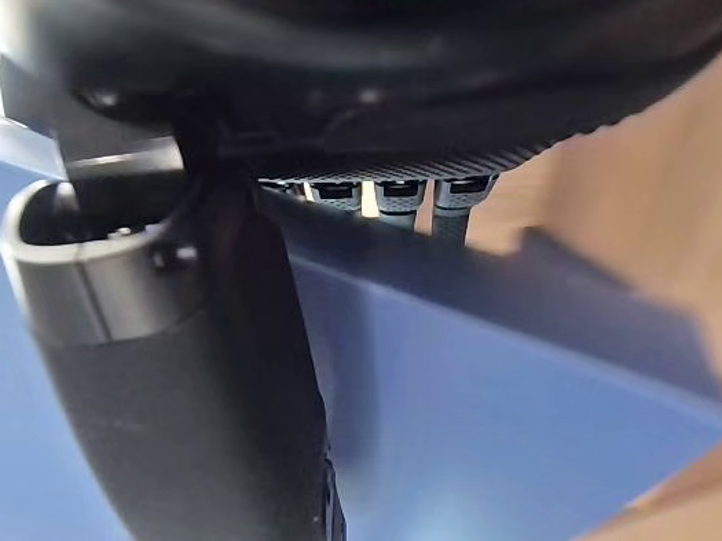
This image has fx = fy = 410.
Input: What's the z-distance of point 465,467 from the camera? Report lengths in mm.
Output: 109 millimetres.
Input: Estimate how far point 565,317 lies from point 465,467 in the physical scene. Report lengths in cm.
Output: 4.8 centimetres.
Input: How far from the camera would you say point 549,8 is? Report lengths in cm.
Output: 4.2 centimetres.
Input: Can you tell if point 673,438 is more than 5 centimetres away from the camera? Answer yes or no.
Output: Yes.
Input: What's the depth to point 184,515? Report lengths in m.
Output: 0.058 metres.
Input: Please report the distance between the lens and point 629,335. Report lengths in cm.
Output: 9.7 centimetres.
